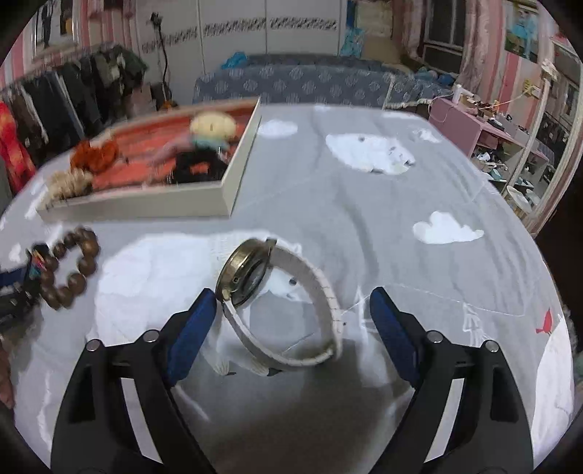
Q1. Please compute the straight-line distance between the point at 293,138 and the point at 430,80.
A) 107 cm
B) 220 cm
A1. B

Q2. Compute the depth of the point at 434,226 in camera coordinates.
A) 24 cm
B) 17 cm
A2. B

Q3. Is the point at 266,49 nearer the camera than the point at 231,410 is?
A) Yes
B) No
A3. B

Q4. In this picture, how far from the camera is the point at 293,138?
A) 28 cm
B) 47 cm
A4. A

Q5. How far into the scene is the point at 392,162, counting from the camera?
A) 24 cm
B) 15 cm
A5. A

